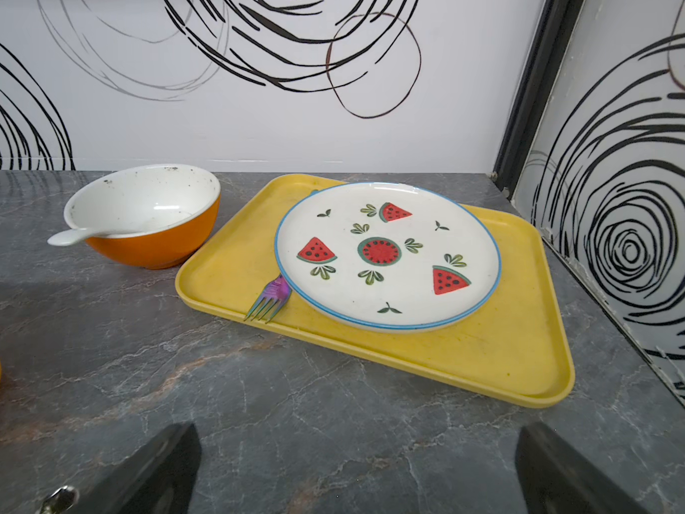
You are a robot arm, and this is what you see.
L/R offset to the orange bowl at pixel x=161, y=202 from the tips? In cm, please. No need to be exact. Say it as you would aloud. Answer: left by twenty centimetres
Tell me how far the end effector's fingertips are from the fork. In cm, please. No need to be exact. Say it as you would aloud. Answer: nineteen centimetres
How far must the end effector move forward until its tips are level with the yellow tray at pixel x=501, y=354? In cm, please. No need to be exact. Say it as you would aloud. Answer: thirteen centimetres
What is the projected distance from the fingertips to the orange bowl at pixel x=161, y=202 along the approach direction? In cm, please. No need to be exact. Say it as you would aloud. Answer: twenty-five centimetres
